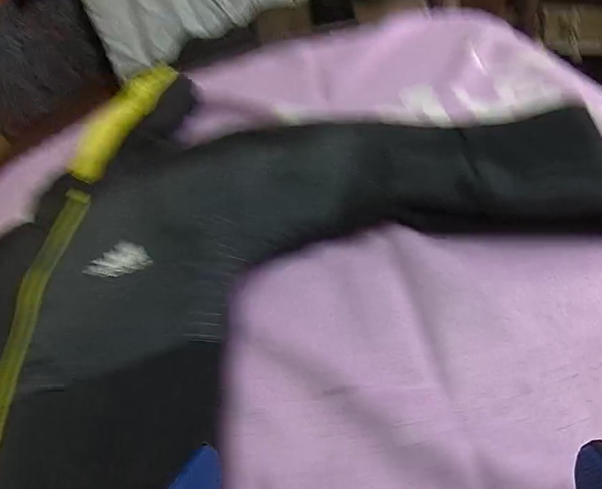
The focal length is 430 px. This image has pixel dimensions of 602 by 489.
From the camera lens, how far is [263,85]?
53.1cm

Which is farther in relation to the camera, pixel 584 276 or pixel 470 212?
pixel 470 212

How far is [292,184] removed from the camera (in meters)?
0.293

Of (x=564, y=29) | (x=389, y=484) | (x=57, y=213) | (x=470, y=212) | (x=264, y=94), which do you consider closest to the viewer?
(x=389, y=484)

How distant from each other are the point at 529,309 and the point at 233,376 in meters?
0.148

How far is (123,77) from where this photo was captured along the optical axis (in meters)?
1.117

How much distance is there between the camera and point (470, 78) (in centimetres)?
40.0

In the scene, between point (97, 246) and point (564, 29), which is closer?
point (97, 246)

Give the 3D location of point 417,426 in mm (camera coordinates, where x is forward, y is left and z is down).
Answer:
(162, -46, 75)

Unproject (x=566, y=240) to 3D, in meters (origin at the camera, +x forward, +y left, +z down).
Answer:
(0.205, -0.143, -0.007)

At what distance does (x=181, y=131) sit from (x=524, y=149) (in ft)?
1.105

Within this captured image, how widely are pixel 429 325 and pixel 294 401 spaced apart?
7.3cm

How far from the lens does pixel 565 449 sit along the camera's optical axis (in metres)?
0.128

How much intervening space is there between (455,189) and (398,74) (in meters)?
0.259

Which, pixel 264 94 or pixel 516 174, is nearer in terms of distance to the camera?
pixel 516 174

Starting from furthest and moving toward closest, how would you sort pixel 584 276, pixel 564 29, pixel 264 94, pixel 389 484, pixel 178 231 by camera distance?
pixel 564 29 > pixel 264 94 > pixel 178 231 > pixel 584 276 > pixel 389 484

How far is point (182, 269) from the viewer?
266 millimetres

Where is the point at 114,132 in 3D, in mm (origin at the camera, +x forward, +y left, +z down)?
(447, 213, -131)

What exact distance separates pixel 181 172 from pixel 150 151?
0.083 metres

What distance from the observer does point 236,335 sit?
0.739ft

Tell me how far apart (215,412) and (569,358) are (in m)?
0.162

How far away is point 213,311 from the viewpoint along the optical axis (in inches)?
9.13

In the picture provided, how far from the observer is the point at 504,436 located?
0.142m
